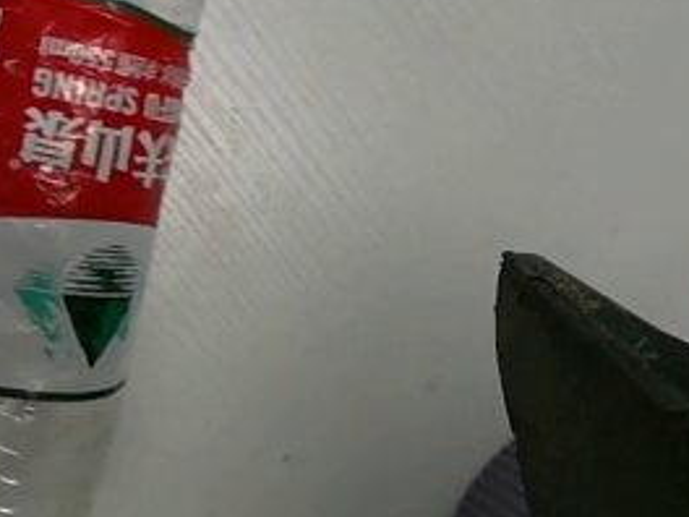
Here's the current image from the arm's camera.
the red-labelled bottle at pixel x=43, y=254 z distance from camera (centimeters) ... 21.1
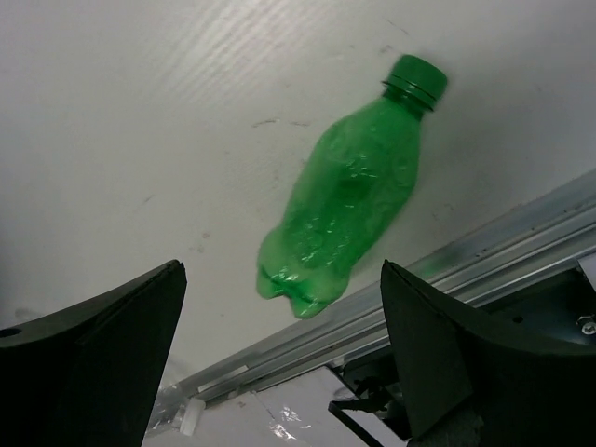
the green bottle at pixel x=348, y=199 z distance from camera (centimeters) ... 19.3
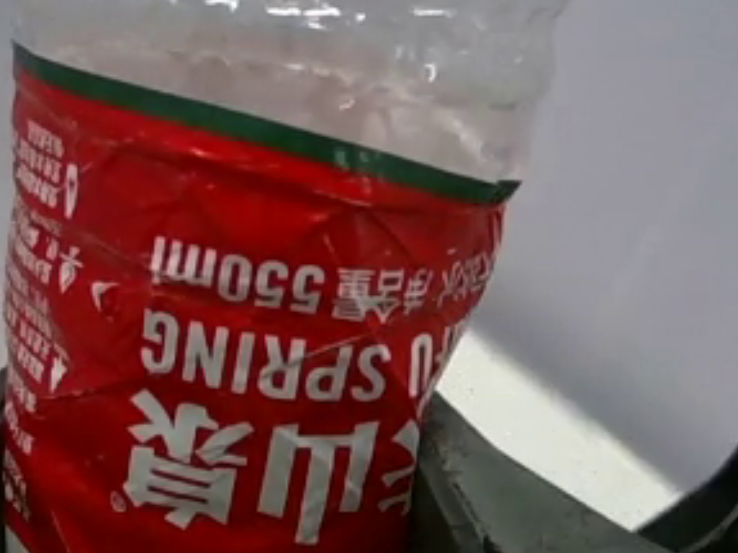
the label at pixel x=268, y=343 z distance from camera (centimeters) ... 10.1
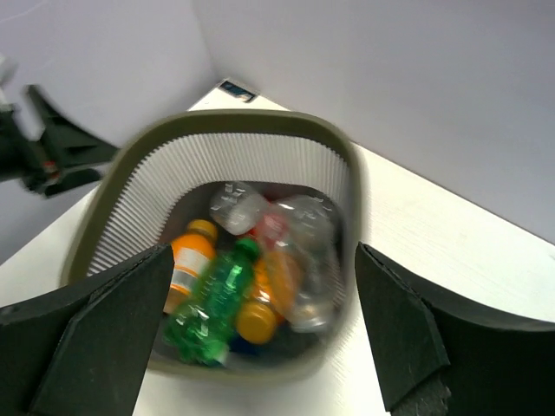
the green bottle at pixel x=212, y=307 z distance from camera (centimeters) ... 34.6
